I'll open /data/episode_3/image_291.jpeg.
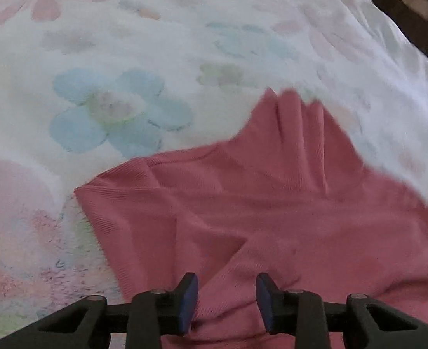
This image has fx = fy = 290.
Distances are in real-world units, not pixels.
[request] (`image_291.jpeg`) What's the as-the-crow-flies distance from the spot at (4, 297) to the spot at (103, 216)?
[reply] About 9.7 cm apart.
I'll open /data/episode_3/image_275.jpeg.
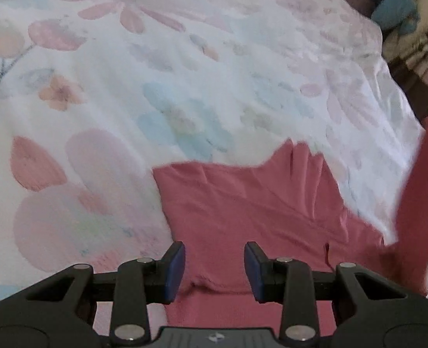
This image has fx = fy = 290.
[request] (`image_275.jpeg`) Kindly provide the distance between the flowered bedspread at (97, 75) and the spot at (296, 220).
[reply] Best guess: 36.3 cm.
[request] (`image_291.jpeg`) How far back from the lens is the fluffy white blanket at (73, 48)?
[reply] Roughly 32.8 cm.
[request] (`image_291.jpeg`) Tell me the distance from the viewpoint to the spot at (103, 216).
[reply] I'd estimate 20.2 cm.
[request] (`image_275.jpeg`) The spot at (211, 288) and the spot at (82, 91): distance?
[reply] Roughly 30.5 cm.
